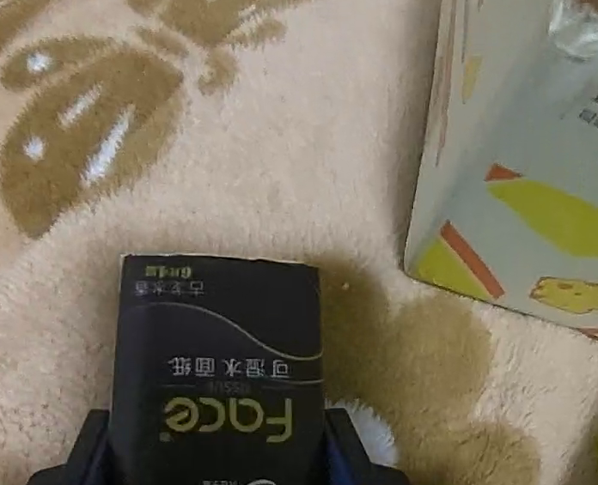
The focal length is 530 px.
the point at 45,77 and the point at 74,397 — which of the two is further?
the point at 45,77

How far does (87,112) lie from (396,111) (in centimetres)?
12.3

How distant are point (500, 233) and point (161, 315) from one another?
0.270ft

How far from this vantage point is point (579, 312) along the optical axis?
0.490 ft

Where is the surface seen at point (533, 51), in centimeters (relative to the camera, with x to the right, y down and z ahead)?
(3.9, -3.1, 7.7)

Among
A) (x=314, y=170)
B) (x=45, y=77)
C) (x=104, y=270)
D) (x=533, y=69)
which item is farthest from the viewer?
(x=45, y=77)

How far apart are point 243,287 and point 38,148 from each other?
0.128m

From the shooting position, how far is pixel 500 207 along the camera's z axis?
0.377 feet

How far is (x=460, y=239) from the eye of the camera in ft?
0.440

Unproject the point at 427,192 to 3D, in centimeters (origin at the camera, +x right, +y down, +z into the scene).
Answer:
(3.6, -1.4, 14.6)

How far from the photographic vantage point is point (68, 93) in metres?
0.204

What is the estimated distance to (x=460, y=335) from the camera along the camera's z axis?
0.160 metres

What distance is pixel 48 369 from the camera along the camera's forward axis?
0.140m

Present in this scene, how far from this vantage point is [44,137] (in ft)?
0.636

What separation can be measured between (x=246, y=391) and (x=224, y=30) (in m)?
0.176

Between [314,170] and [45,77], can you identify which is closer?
[314,170]

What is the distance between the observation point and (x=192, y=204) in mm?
172

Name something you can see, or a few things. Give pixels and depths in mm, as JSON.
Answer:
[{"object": "cream rug", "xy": [243, 174], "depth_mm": 179}]
